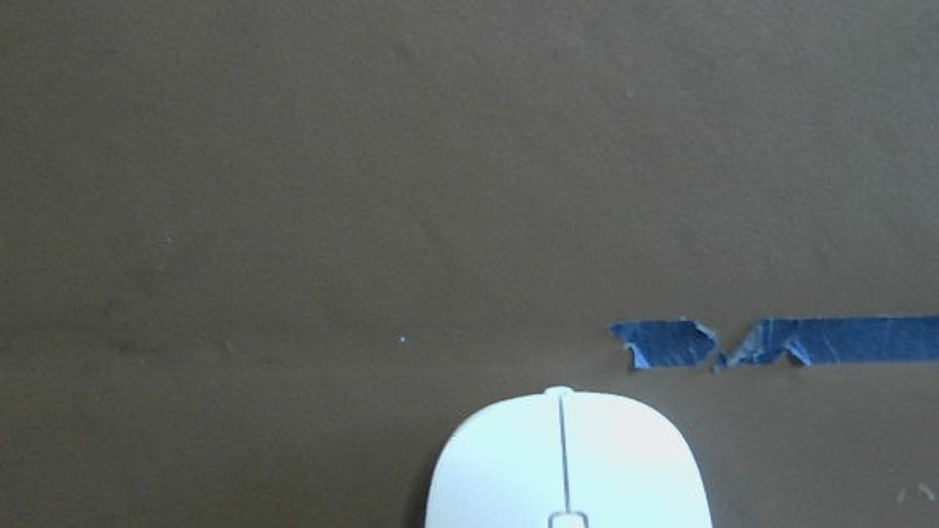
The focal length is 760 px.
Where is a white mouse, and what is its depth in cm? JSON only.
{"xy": [559, 475], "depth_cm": 14.6}
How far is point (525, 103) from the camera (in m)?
0.16
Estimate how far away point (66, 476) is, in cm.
16.3
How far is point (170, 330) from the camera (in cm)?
16.2
